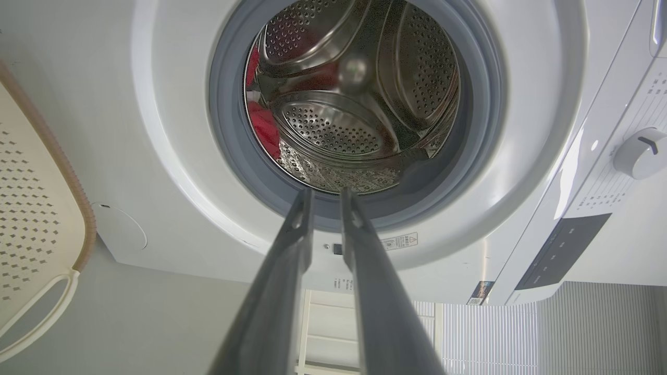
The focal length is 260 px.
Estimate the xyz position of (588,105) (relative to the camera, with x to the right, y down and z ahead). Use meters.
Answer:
(0.263, -0.078, 0.251)

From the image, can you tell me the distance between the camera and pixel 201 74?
300 millimetres

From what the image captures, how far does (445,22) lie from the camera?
24.3cm

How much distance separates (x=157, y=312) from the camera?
2.164 ft

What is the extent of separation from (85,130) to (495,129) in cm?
52.8

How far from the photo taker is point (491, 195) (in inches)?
13.14

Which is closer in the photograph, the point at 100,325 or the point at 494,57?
the point at 494,57

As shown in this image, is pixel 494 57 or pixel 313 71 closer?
pixel 494 57

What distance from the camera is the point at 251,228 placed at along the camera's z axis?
42.1 cm

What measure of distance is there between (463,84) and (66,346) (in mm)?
757

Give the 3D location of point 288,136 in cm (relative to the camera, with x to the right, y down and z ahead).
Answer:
(-12.5, -12.8, 74.4)

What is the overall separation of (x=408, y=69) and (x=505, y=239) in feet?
1.410

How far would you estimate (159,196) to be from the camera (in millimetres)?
385

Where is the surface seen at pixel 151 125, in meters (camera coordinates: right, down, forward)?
(-0.232, -0.072, 0.328)

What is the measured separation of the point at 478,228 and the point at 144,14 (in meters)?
0.478

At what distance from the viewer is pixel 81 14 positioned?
0.848 feet

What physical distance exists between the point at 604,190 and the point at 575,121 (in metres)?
0.124

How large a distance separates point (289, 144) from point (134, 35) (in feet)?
1.600

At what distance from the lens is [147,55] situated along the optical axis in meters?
0.288

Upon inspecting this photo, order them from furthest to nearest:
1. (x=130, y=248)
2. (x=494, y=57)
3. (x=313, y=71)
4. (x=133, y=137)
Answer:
(x=313, y=71) > (x=130, y=248) > (x=133, y=137) > (x=494, y=57)

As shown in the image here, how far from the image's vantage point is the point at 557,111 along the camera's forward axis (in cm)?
26.5

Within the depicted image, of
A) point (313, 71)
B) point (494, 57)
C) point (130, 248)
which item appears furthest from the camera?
point (313, 71)
